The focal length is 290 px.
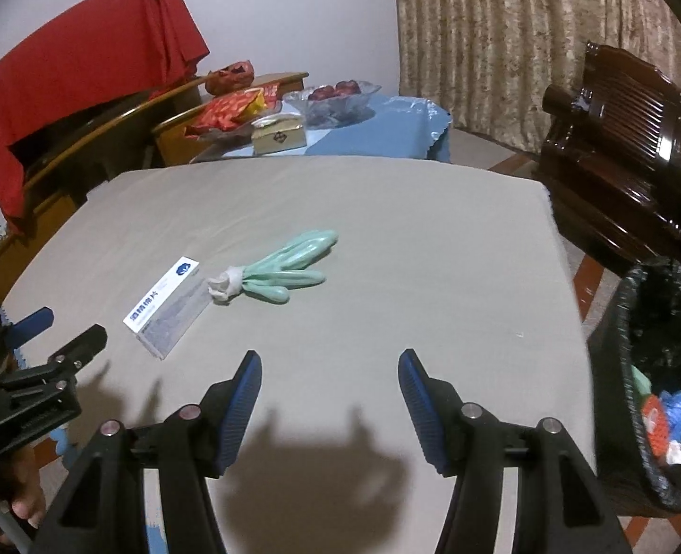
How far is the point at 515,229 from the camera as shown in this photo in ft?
1.115

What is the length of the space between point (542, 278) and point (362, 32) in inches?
91.18

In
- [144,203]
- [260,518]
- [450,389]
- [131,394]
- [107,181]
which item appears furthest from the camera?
[107,181]

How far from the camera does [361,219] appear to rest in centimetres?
38.2

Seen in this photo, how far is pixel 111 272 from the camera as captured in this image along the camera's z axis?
1.251 feet

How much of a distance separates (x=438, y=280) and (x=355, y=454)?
0.190 m

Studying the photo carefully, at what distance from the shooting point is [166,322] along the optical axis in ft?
0.827

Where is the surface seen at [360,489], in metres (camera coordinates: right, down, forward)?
(0.016, 0.153, 0.169)

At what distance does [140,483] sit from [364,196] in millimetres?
419

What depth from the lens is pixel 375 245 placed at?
0.343 meters

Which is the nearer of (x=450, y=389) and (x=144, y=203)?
(x=450, y=389)

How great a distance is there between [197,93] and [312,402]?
1745mm

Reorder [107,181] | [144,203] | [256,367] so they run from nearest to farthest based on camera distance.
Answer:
[256,367], [144,203], [107,181]

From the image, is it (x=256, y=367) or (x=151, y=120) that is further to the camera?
(x=151, y=120)

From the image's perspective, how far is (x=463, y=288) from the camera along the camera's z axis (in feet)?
0.935

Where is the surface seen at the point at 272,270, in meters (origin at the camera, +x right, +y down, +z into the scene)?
(-0.071, -0.007, 0.299)

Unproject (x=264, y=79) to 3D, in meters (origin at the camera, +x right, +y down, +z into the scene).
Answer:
(-0.398, -1.058, 1.255)

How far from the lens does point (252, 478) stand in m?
0.178

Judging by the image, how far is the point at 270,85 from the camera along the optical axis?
0.697m

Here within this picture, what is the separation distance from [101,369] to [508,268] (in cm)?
50.2

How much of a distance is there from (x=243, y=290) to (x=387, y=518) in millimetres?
270

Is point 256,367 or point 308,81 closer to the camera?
point 256,367

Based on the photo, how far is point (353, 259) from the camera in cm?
33.1
